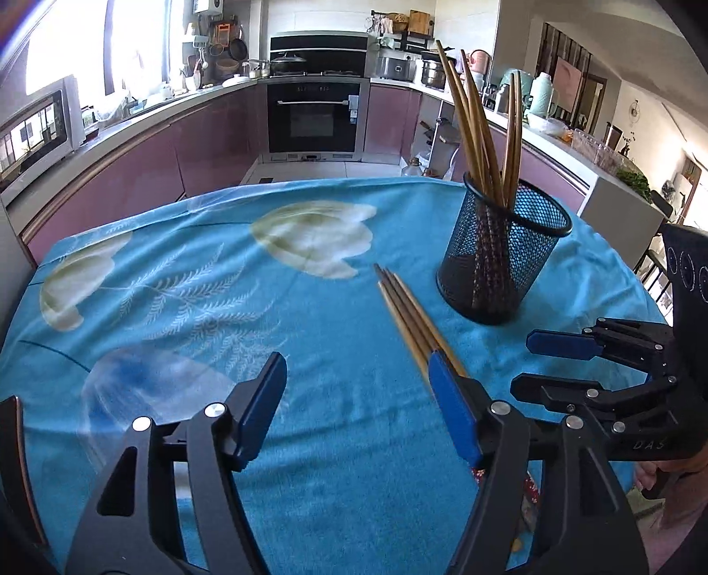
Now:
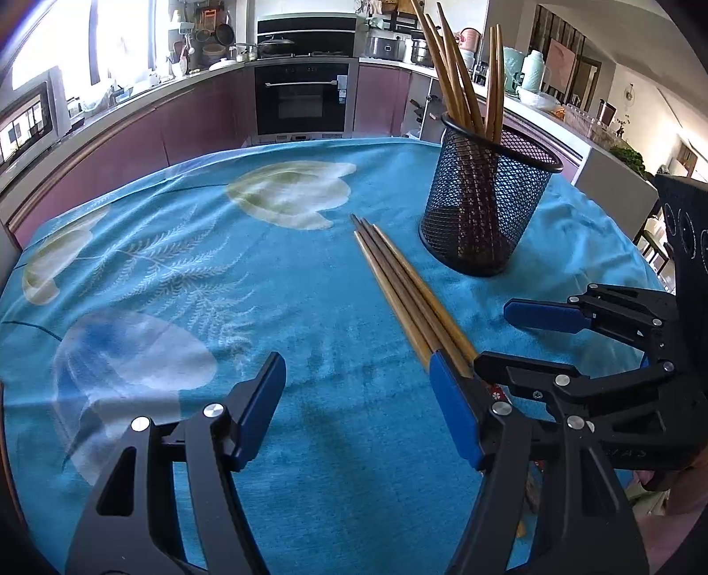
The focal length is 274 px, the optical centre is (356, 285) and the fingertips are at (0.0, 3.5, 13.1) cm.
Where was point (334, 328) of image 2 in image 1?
[363, 376]
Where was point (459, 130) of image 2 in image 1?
[480, 196]
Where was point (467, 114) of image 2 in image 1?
[486, 169]
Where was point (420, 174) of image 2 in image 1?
[435, 218]
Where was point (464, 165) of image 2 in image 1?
[482, 224]
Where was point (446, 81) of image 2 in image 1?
[466, 131]
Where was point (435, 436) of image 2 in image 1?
[448, 467]
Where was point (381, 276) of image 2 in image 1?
[402, 326]
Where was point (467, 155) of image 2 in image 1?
[485, 215]
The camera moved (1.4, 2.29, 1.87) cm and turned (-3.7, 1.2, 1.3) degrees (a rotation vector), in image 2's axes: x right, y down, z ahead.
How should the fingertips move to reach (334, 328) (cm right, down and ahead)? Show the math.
In image 1: (363, 376)
Lens distortion: too large to triangulate
Depth ≈ 15.3 cm
Right of the camera = (x - centre x) * depth / focal length = (334 - 356) * 15.3 / 274 = -1.2 cm
Down from the camera = (y - centre y) * depth / focal length = (328 - 285) * 15.3 / 274 = 2.4 cm
Offset = (right, down, depth) - fingertips = (-1.2, 2.4, 15.3) - (0.0, 3.5, 13.1) = (-1.2, -1.1, 2.2) cm
If I closed now, would that point be between the fingertips? no
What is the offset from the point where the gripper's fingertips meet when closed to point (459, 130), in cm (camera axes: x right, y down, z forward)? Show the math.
In image 1: (480, 196)
Lens distortion: too large to triangulate
Depth ≈ 13.0 cm
Right of the camera ≈ 5.9 cm
Down from the camera ≈ -8.9 cm
Offset = (right, down, depth) - fingertips = (5.9, -8.9, 13.0) - (0.0, 3.5, 13.1) = (5.9, -12.4, -0.1) cm
If I closed now, would that point be between the fingertips? no
